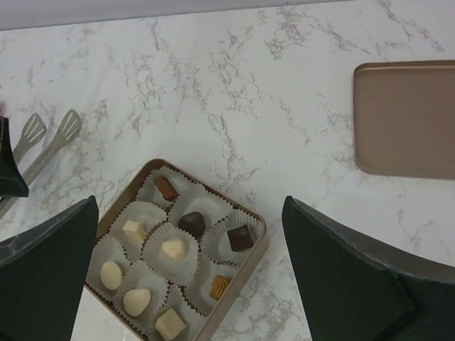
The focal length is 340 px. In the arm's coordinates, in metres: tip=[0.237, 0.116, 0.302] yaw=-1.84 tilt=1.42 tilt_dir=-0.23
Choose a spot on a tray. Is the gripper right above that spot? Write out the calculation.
Tray: pixel (412, 118)
Where the gripper would land: (254, 304)
Offset right in the picture ≈ 0.237 m
Offset up in the picture ≈ 0.225 m
Picture right, in the arm's axes = (cos(yaw), sin(yaw)) = (cos(-1.84), sin(-1.84)) = (-0.266, -0.964)
Picture up, in the arm's axes = (-sin(yaw), cos(yaw)) = (0.964, -0.266)
Move = offset right × picture right + offset up × picture up = 0.237 × (-0.266, -0.964) + 0.225 × (0.964, -0.266) = (0.154, -0.288) m
Target = tip + move = (0.237, 0.116) + (0.154, -0.288) = (0.391, -0.172) m
Length of the move = √(0.154² + (-0.288)²) = 0.327 m
Lined up (within 0.02 m)? 0.327 ≥ 0.02, so no
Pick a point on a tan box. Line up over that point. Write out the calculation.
Tan box: pixel (237, 284)
Where the gripper would land: (254, 304)
Offset right in the picture ≈ -0.014 m
Offset up in the picture ≈ 0.018 m
Picture right, in the arm's axes = (cos(yaw), sin(yaw)) = (cos(-1.84), sin(-1.84)) = (-0.266, -0.964)
Picture up, in the arm's axes = (-sin(yaw), cos(yaw)) = (0.964, -0.266)
Move = offset right × picture right + offset up × picture up = -0.014 × (-0.266, -0.964) + 0.018 × (0.964, -0.266) = (0.021, 0.009) m
Target = tip + move = (0.237, 0.116) + (0.021, 0.009) = (0.258, 0.125) m
Length of the move = √(0.021² + 0.009²) = 0.023 m
Lined up before moving (within 0.02 m)? 0.023 ≥ 0.02, so no
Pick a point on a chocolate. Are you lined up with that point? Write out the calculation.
Chocolate: pixel (241, 241)
Where the gripper would land: (254, 304)
Offset right in the picture ≈ -0.008 m
Offset up in the picture ≈ 0.070 m
Picture right, in the arm's axes = (cos(yaw), sin(yaw)) = (cos(-1.84), sin(-1.84)) = (-0.266, -0.964)
Picture up, in the arm's axes = (-sin(yaw), cos(yaw)) = (0.964, -0.266)
Move = offset right × picture right + offset up × picture up = -0.008 × (-0.266, -0.964) + 0.070 × (0.964, -0.266) = (0.070, -0.011) m
Target = tip + move = (0.237, 0.116) + (0.070, -0.011) = (0.307, 0.105) m
Length of the move = √(0.070² + (-0.011)²) = 0.071 m
Lined up (within 0.02 m)? 0.071 ≥ 0.02, so no
